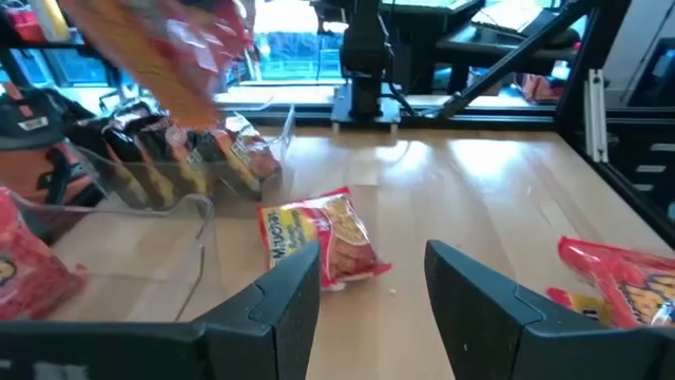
Operator: I need the actual distance from the point at column 459, row 160 to the point at column 315, row 178, not the on-screen one. I need it in mm. Leave out the unit.
Robot: 230
Operator: Length of the straight line joining the point at column 506, row 33 and the point at column 12, row 254? I need it in mm. Leave out the unit.
Robot: 1089
Operator: Depth check: is the point at column 12, row 254 in front of the point at column 506, row 33 from the camera's point of view? (yes/no)
Robot: Yes
Operator: Next: the point at column 628, row 98 or the point at column 315, row 178, which is closer to the camera?
Robot: point at column 315, row 178
Operator: What's the distance to the point at column 459, row 160 from the camera position? I need it in mm. Leave out the unit.
Robot: 542
Operator: am i right that the point at column 359, row 203 is further from camera than the point at column 178, row 248
(yes/no)
Robot: Yes
Operator: Distance from the point at column 178, row 248 to the point at column 359, row 203? I need it in mm. Leave out the unit.
Robot: 227
